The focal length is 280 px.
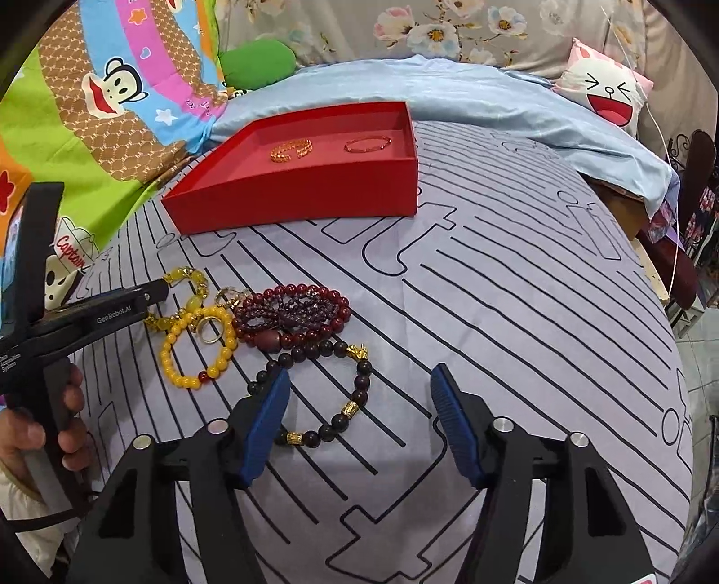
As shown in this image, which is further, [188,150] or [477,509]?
[188,150]

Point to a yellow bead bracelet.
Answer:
[198,351]

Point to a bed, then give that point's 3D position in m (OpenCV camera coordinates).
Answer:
[517,315], at (0.094, 0.008, 0.149)

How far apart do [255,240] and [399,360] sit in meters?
0.158

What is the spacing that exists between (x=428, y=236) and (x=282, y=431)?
0.532 feet

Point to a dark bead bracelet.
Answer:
[351, 404]

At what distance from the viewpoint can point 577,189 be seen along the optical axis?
232 mm

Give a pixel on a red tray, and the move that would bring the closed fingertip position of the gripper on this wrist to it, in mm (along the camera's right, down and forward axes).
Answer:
[292, 202], offset (-56, -117, 81)

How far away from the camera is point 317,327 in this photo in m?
0.155

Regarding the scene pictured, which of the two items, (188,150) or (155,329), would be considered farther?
(188,150)

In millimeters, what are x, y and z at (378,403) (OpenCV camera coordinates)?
(9, 50, 130)

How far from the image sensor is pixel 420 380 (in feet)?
0.443

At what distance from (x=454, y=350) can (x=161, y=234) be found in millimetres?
332

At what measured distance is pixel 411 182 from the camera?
0.187 meters

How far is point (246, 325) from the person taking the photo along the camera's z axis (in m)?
0.155

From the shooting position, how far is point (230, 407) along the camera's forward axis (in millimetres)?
136

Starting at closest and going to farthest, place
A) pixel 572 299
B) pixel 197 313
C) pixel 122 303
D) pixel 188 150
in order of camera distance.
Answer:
pixel 122 303, pixel 572 299, pixel 197 313, pixel 188 150

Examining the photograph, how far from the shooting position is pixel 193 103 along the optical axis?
1.688 ft

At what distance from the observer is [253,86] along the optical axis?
0.799 meters

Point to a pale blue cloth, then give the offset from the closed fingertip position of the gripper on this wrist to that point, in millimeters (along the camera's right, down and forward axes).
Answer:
(450,95), offset (176, -447, 289)

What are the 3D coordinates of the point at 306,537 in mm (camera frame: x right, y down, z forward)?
(-25, 106, 91)

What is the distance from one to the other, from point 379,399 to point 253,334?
0.084 metres
